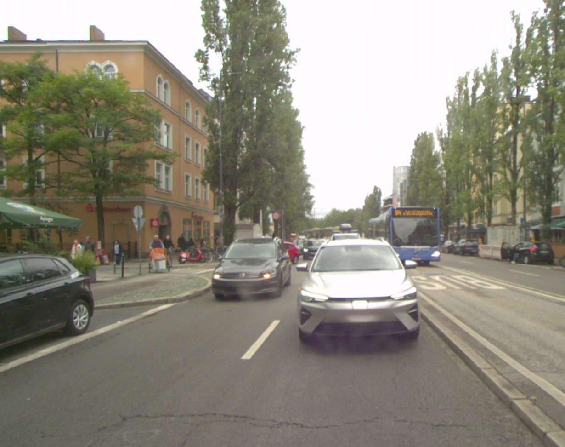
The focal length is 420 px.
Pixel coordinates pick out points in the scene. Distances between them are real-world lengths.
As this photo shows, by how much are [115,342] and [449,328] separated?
5.71 m

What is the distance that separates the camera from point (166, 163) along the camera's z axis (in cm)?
3217

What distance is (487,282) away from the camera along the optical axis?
13.0 meters

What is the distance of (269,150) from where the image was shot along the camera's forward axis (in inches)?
1328

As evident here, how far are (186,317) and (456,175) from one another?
186 feet

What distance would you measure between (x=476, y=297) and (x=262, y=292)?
5.33 metres

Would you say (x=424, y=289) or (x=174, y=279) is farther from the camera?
(x=174, y=279)

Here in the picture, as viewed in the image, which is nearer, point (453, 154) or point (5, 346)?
point (5, 346)

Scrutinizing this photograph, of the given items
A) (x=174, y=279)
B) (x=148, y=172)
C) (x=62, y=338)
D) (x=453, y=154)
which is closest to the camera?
(x=62, y=338)

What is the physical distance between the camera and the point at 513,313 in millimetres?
7410

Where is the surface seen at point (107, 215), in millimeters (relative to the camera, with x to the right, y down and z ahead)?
(-13358, -521, 35333)

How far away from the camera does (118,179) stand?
105ft

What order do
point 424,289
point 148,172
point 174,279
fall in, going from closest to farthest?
point 424,289 < point 174,279 < point 148,172

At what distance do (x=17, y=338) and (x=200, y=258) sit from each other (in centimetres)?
2207

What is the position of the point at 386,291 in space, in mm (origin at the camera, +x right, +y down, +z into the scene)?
(1425, 924, 5486)

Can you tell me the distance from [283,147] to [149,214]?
38.9 feet

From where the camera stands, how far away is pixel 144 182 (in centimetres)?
3307

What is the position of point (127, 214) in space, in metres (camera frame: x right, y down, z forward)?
(-11.86, -0.65, 35.13)

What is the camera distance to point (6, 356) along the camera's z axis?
6123 millimetres

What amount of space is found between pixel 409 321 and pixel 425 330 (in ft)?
5.89

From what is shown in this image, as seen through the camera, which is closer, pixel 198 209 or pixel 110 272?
pixel 110 272

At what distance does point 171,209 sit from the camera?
39334 mm

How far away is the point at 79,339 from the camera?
25.1 ft
